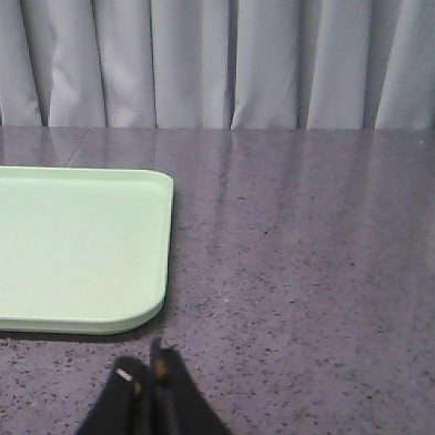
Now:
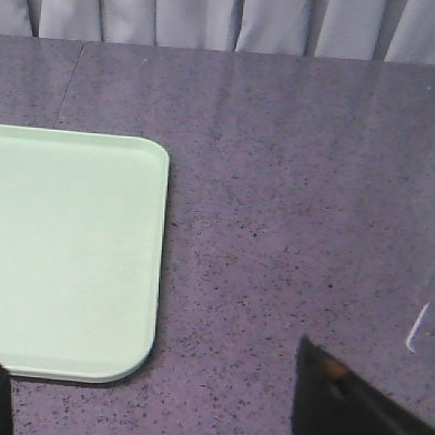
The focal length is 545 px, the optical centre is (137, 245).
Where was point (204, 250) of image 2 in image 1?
[215, 244]
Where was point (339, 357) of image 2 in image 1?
[372, 314]
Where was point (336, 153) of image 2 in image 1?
[340, 181]
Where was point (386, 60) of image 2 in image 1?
[376, 128]
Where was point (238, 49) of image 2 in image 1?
[234, 125]
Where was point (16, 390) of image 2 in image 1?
[13, 346]
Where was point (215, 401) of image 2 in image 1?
[238, 349]
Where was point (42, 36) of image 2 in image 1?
[51, 125]
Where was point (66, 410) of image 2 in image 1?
[68, 360]
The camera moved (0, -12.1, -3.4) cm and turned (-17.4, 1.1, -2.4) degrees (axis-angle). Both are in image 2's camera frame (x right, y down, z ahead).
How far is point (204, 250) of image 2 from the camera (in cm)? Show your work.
In image 1: (215, 244)
Lens distortion: small
With the camera's turn undone = (215, 244) rotated by (17.4, -1.1, 2.4) degrees = (211, 77)
Shift in y = 77 - 250 = -173 px
Pixels from centre = 77 - 245 = -168 px
Depth = (focal length * move down - pixels from centre * move ahead) / shift = (545 * (-12.1) - (-168) * (-3.4)) / (-173) = (-6594.5 - 571.2) / (-173) = -7165.7 / (-173) = 41.4 cm
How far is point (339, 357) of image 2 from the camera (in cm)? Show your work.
In image 1: (372, 314)
Lens distortion: small
With the camera's turn undone = (372, 314) rotated by (17.4, -1.1, 2.4) degrees = (361, 157)
Shift in y = 157 - 357 = -200 px
Pixels from centre = 157 - 245 = -88 px
Depth = (focal length * move down - pixels from centre * move ahead) / shift = (545 * (-12.1) - (-88) * (-3.4)) / (-200) = (-6594.5 - 299.2) / (-200) = -6893.7 / (-200) = 34.5 cm
